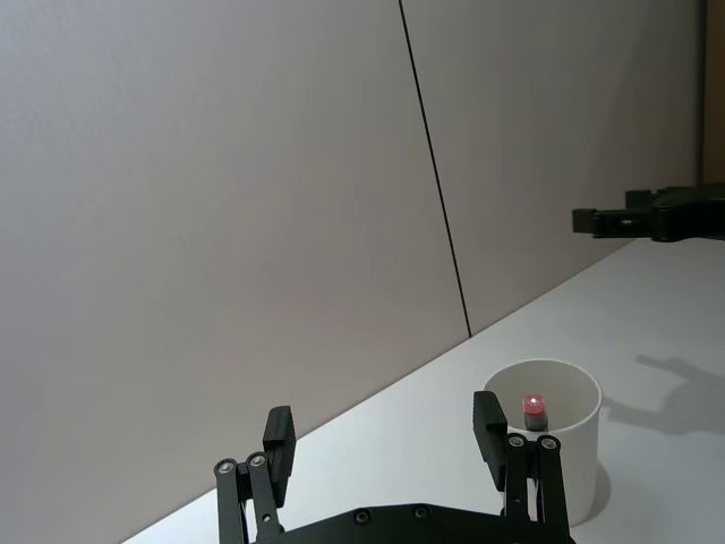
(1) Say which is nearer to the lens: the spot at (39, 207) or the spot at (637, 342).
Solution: The spot at (39, 207).
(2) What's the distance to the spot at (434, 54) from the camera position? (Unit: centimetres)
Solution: Roughly 50.5 centimetres.
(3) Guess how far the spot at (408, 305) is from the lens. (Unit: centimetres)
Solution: Roughly 55.3 centimetres.
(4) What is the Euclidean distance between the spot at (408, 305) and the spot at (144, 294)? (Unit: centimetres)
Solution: Roughly 29.6 centimetres.
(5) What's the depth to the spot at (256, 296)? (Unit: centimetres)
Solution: Roughly 45.6 centimetres.
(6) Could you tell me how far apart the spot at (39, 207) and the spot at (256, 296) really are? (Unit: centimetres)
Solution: Roughly 19.7 centimetres.
